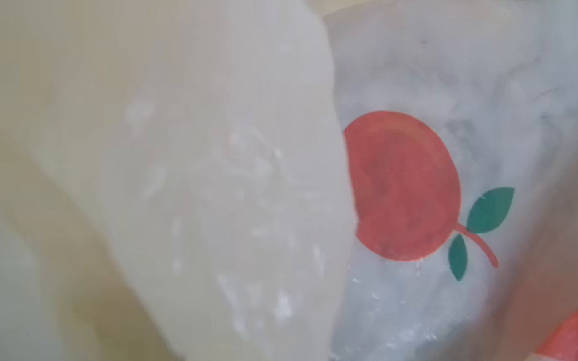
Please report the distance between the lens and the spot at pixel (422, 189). I'd estimate 5.3 inches.
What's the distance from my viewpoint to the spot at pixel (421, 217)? Roughly 5.2 inches.
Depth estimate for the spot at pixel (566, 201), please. 5.7 inches.
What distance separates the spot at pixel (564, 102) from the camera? It's 6.0 inches away.
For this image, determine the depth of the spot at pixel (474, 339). Estimated at 5.1 inches.
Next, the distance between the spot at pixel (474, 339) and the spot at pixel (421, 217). I get 1.4 inches.
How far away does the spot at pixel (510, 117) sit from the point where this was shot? 5.7 inches from the camera.
